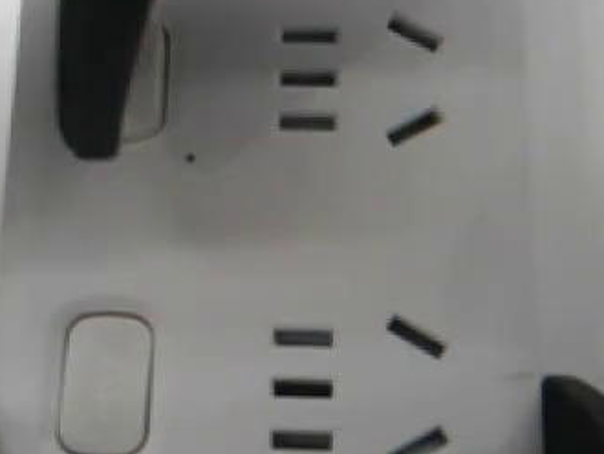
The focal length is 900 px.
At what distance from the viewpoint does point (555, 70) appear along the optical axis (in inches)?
6.07

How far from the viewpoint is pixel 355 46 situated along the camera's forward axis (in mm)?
110

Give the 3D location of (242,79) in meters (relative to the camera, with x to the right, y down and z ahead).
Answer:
(-0.007, -0.018, 0.109)

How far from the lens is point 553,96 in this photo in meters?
0.153

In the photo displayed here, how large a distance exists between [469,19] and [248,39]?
0.027m

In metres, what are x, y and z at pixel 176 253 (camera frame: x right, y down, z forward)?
(-0.015, 0.003, 0.104)

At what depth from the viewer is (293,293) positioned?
0.338 feet

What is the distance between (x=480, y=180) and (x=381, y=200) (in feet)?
0.039

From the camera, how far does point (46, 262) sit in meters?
0.104

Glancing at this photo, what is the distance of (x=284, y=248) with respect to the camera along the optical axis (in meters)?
0.104

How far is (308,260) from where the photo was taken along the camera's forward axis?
104 millimetres

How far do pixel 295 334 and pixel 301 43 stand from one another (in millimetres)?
36

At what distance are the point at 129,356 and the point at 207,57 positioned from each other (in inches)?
1.47

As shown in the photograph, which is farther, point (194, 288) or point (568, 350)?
point (568, 350)

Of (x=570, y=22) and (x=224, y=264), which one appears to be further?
(x=570, y=22)

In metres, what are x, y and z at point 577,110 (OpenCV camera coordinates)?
(0.045, -0.019, 0.153)

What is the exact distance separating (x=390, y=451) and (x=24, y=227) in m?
0.049

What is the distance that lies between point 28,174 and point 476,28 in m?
0.057

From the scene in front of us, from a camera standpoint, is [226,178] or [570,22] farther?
[570,22]

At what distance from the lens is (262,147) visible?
107 mm

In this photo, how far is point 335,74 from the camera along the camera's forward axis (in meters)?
0.110
